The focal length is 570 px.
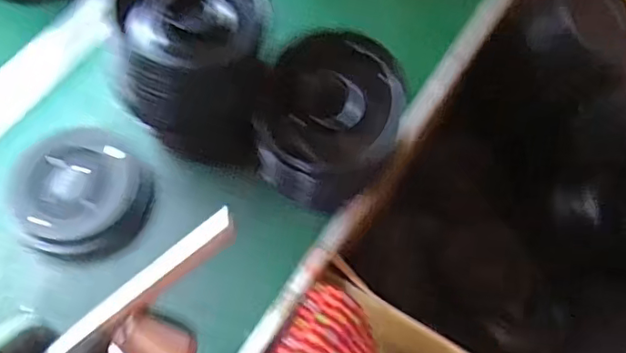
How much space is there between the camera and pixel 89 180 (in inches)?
20.38

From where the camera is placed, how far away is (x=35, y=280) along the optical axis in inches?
19.40

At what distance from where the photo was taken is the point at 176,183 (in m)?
0.53

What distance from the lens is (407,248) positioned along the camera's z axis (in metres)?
0.78

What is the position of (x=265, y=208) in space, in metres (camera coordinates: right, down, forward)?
(-0.045, 0.031, 0.541)

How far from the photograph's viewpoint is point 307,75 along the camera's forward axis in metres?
0.48

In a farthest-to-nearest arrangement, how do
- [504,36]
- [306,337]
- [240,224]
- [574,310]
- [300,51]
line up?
[574,310], [504,36], [240,224], [300,51], [306,337]

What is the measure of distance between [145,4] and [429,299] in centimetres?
54.0

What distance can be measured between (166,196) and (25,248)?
0.421 ft

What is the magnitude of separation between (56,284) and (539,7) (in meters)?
0.58

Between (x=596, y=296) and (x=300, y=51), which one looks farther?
(x=596, y=296)

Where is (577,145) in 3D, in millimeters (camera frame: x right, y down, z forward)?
(321, -38, 692)

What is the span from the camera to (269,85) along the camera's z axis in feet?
1.56

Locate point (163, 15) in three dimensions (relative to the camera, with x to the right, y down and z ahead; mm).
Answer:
(-116, -126, 444)

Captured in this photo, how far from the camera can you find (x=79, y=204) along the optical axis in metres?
0.51

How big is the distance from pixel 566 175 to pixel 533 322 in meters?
0.21

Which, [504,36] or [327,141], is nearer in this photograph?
[327,141]

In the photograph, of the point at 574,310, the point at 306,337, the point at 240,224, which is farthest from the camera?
the point at 574,310

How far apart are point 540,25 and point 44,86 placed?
21.77 inches

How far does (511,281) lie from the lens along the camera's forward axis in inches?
29.78

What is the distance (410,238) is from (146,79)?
44.5 cm

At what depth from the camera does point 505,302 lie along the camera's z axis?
765 millimetres

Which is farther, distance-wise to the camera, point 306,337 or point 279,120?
point 279,120
